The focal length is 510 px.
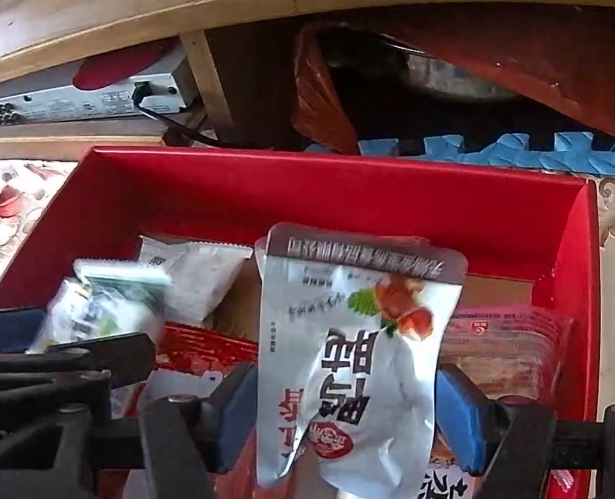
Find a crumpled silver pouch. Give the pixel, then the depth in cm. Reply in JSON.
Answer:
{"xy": [359, 363], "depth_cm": 14.2}

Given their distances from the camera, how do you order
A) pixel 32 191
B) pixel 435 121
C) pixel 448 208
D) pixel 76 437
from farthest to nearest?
pixel 32 191 → pixel 435 121 → pixel 448 208 → pixel 76 437

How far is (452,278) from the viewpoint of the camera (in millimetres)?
147

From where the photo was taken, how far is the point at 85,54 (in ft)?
0.920

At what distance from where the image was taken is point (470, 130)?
0.339 m

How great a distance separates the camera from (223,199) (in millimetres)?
281

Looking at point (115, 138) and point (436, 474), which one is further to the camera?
point (115, 138)

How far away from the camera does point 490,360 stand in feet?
0.521

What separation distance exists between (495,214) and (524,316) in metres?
0.069

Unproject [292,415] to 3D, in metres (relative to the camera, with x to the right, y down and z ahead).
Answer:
(-0.005, 0.047, 0.140)

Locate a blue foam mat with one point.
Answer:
(543,159)

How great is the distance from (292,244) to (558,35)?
0.923 ft

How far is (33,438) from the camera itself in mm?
75

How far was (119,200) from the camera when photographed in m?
0.310

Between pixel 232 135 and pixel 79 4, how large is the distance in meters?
0.156

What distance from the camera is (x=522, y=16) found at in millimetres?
310

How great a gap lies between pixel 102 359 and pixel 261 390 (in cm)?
5.4

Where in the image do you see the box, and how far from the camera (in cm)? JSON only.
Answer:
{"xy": [339, 166], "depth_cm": 23.6}

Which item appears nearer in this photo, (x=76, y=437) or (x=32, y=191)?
(x=76, y=437)

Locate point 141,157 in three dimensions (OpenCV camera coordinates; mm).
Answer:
(-96, -53, 279)
